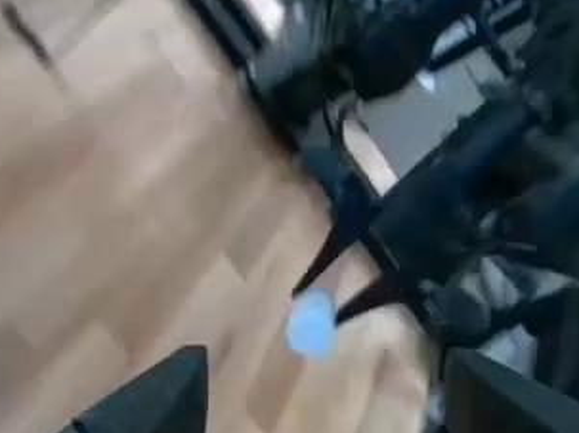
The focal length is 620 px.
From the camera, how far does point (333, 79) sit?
66.0 cm

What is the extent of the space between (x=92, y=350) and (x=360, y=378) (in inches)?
12.33

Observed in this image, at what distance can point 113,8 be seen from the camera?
56.7 cm

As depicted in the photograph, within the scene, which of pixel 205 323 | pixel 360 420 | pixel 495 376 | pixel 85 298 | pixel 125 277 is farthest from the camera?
pixel 360 420

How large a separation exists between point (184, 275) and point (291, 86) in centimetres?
27.4

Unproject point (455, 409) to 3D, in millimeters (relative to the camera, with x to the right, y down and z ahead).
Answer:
(27, 31, 99)

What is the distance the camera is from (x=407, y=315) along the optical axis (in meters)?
0.763

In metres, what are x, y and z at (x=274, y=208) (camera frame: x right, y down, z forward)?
(-0.016, -0.006, 0.631)

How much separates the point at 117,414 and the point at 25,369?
0.328 meters

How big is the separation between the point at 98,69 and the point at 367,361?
0.390m

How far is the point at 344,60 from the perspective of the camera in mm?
643

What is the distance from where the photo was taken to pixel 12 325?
0.369 metres

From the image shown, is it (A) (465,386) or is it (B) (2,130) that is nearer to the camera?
(A) (465,386)

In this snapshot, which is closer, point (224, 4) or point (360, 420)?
point (360, 420)

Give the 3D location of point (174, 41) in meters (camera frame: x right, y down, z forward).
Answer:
(-0.112, -0.170, 0.618)

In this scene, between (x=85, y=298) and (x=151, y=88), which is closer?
(x=85, y=298)

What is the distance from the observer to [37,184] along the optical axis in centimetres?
42.7

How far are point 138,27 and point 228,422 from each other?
36.3cm

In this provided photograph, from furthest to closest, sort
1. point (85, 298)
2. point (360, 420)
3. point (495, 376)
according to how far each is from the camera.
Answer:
1. point (360, 420)
2. point (85, 298)
3. point (495, 376)

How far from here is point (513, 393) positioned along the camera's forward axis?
0.278 ft

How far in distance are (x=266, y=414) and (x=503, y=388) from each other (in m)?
0.444

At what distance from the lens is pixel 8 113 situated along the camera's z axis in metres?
0.432

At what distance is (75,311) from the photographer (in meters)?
0.407
